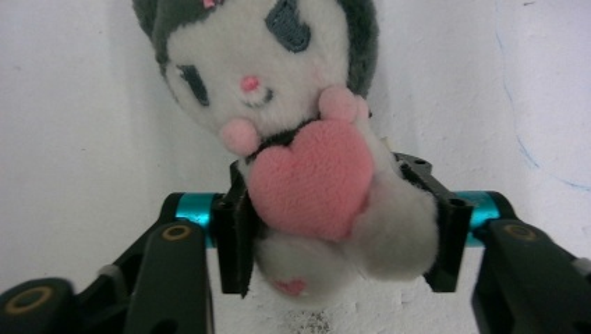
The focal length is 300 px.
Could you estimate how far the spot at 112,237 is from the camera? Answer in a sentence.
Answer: The depth of the spot at 112,237 is 0.12 m.
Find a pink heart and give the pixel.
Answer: 311,178
